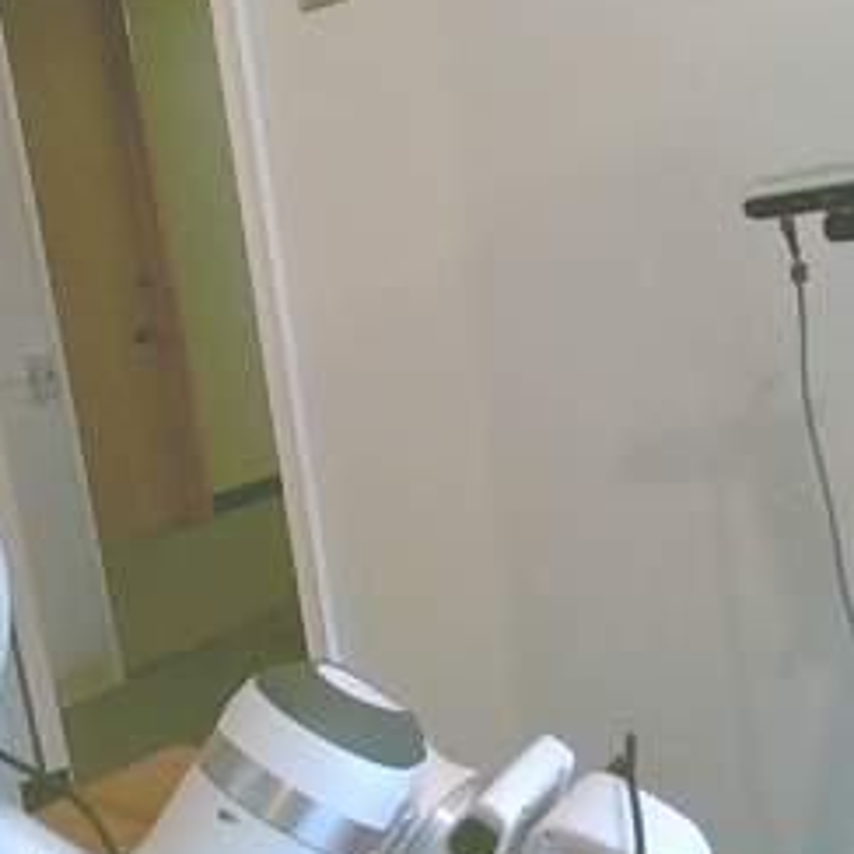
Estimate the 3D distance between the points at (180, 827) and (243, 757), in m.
0.05
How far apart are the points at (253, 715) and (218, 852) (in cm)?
6.3
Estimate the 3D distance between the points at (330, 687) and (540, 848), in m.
0.12
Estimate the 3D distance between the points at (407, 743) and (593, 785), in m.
0.09
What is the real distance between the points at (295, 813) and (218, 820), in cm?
3.6
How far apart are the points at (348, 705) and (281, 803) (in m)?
0.05
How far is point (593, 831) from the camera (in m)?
0.62
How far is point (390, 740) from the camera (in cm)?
63.2
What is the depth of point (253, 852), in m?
0.61
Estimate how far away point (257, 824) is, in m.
0.62
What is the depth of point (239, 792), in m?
0.62
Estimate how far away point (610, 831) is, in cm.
61.6
